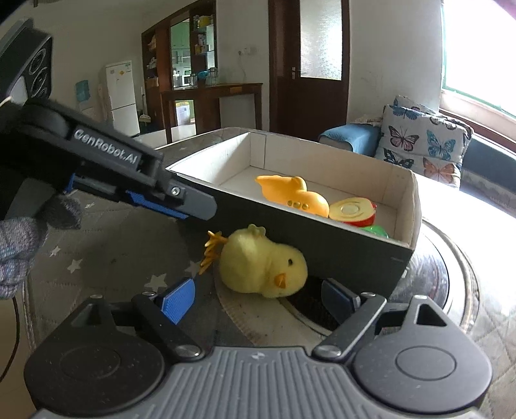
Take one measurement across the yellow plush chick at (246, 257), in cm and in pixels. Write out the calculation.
Actual size ≈ 9.2 cm
Edge pixels: (206, 249), (307, 271)
Size in the image = √((307 - 206)² + (271 - 249)²) = 103 px
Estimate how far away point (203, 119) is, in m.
2.897
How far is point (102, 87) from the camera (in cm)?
303.6
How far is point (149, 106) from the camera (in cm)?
380.6
